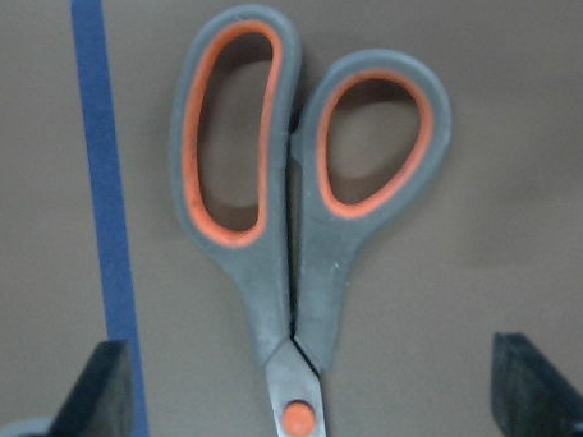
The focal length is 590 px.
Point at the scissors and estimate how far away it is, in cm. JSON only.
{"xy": [293, 337], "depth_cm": 17.5}
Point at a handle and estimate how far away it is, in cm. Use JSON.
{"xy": [251, 254], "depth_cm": 16.9}
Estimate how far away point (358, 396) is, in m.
0.18
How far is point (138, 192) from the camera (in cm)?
18.3
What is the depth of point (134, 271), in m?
0.18
